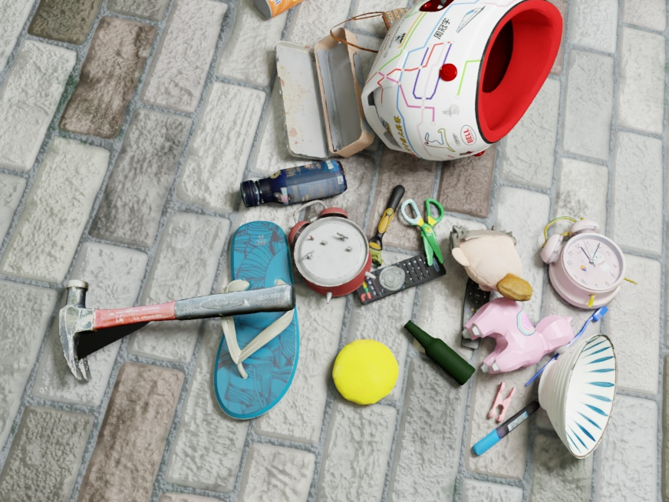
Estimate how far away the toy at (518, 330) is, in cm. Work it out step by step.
Edges: (465, 330), (573, 330)
True size across the line of sight ~ 16.2 cm
Size in pixels = 573 - 465 = 108 px
Focal length ~ 700 px
Depth = focal length * true size / size in pixels = 700 * 16.2 / 108 = 105.0 cm
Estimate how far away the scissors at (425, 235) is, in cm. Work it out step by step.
Edges: (428, 198), (428, 265)
True size across the line of sight ~ 10.6 cm
Size in pixels = 265 - 198 = 67 px
Depth = focal length * true size / size in pixels = 700 * 10.6 / 67 = 110.7 cm
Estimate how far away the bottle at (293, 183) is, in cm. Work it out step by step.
Edges: (241, 197), (344, 174)
True size across the line of sight ~ 16.4 cm
Size in pixels = sqrt((344 - 241)**2 + (197 - 174)**2) = 106 px
Depth = focal length * true size / size in pixels = 700 * 16.4 / 106 = 108.3 cm
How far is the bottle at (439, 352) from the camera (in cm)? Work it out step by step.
Edges: (406, 323), (469, 378)
True size across the line of sight ~ 12.5 cm
Size in pixels = sqrt((469 - 406)**2 + (378 - 323)**2) = 84 px
Depth = focal length * true size / size in pixels = 700 * 12.5 / 84 = 104.2 cm
